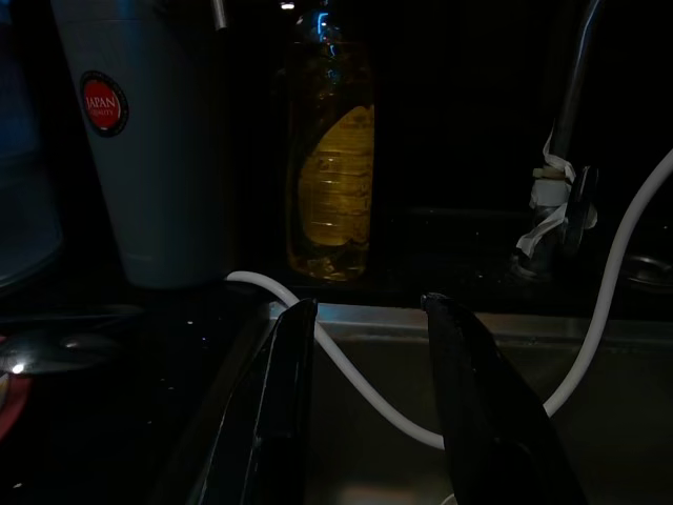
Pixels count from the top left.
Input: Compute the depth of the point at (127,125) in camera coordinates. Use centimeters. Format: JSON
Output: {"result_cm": 32}
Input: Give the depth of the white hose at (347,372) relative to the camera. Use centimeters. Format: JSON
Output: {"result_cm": 36}
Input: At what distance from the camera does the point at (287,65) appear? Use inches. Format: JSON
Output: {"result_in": 14}
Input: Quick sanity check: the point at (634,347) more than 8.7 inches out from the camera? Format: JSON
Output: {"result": true}
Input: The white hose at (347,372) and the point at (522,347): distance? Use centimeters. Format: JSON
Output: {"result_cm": 16}
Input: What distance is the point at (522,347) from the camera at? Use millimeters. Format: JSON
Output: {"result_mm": 374}
